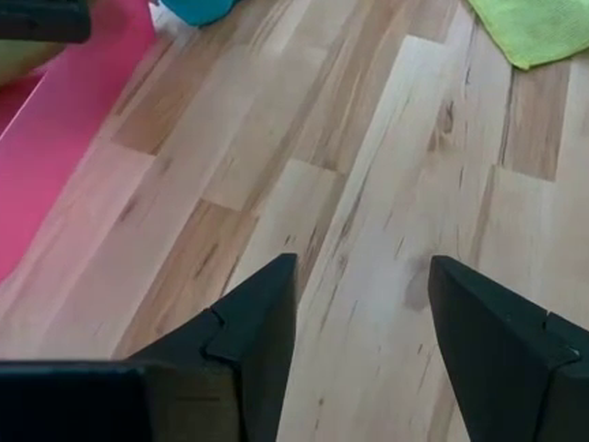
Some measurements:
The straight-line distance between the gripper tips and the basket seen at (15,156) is 23.2cm.
